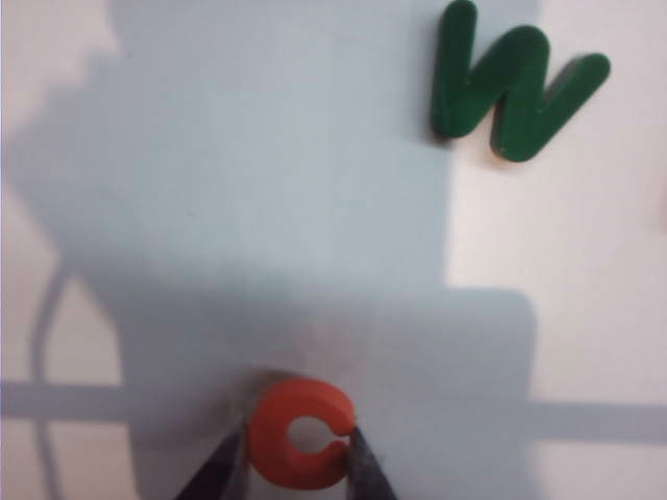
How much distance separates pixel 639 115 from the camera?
0.307ft

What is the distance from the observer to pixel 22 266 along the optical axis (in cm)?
10.8

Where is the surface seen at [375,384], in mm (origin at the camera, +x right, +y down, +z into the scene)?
(8, 32, 111)

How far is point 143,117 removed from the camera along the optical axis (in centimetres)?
9.8

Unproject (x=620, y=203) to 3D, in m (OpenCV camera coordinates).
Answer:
(0.058, -0.009, 0.098)

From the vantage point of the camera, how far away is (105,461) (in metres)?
0.120

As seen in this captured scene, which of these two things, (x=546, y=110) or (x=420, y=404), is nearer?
(x=546, y=110)

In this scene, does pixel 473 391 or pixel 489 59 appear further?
pixel 473 391

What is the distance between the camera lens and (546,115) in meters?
0.091

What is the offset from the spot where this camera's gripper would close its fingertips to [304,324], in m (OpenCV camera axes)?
(0.001, -0.020, 0.012)

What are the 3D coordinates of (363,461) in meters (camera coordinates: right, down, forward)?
(0.004, 0.037, 0.083)

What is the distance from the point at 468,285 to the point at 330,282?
3.0cm

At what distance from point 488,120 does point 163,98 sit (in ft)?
0.216

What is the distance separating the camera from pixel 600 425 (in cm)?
11.1

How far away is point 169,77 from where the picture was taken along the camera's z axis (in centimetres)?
9.6

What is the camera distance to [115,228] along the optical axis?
4.12 inches

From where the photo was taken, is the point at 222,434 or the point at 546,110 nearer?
the point at 546,110

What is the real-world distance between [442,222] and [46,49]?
0.290 ft

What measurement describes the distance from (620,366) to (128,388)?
114 mm

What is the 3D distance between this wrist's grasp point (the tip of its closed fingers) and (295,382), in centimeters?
1.0

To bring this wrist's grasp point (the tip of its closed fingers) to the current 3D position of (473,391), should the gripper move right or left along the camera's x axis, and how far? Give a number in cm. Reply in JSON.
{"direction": "right", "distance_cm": 4.0}

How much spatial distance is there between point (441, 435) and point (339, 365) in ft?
0.099

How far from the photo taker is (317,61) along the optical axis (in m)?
0.094

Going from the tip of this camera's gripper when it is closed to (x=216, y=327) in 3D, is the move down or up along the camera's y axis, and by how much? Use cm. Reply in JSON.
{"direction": "up", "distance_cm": 1.9}
